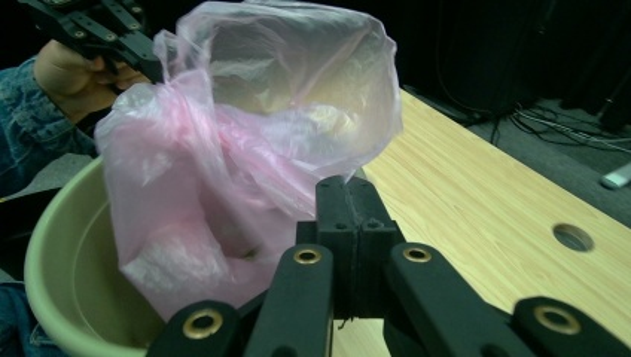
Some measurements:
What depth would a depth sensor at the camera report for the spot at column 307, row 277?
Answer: about 6.5 centimetres
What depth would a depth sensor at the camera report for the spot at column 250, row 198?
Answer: about 15.7 centimetres
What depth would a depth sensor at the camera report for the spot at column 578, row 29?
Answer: about 161.6 centimetres
